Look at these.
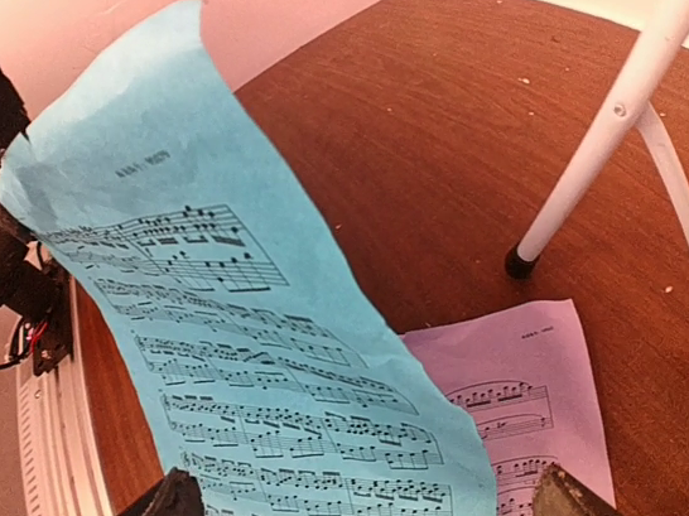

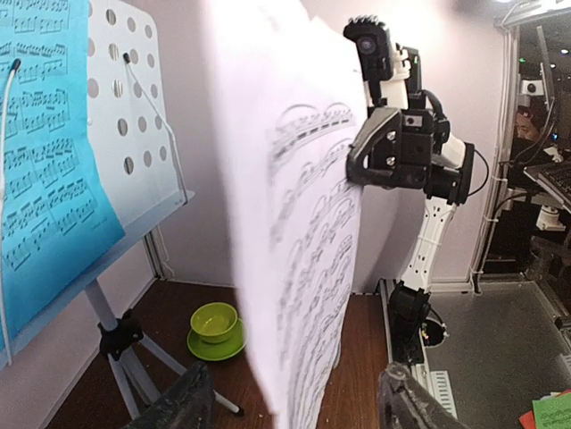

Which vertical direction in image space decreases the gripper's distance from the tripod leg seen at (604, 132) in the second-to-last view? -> Up
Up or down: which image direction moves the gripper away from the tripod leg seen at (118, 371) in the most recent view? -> Up
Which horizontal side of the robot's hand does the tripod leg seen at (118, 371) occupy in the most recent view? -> Left
